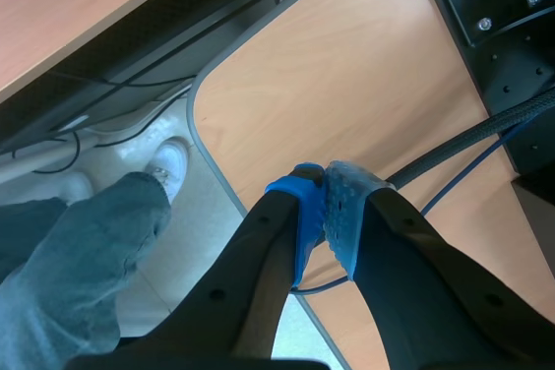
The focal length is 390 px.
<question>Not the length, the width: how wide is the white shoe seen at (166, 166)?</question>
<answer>Approx. 4.0 inches</answer>
